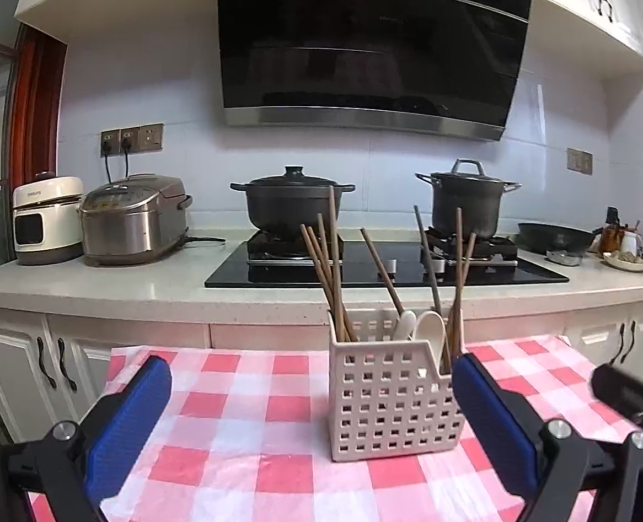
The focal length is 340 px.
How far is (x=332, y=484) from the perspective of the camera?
0.284 m

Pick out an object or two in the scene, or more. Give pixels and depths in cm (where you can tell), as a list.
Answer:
- white counter [93, 286]: 57.3 cm
- black hob [368, 275]
- white perforated basket [391, 408]: 29.9 cm
- pink checked tablecloth [258, 479]: 28.6 cm

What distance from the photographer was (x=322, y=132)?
3.466 feet

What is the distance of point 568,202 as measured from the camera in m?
1.161

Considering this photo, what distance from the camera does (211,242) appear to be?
3.443ft

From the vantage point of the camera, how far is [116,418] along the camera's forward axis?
7.2cm

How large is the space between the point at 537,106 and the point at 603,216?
24.36 inches

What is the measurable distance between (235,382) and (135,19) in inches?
51.02

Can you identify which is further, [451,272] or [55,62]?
[55,62]

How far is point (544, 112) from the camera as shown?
107.4 cm

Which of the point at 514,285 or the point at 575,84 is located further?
the point at 575,84

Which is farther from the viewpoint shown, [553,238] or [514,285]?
[553,238]

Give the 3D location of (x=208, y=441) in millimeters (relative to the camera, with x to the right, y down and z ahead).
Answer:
(-128, 207, 337)

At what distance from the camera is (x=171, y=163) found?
104.3 cm

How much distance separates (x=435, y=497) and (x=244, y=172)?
1.028 m

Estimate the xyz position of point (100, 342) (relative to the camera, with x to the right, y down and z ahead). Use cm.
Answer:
(-43.1, 15.9, 55.3)

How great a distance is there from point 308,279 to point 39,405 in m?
0.765

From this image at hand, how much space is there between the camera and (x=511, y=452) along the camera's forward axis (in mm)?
69
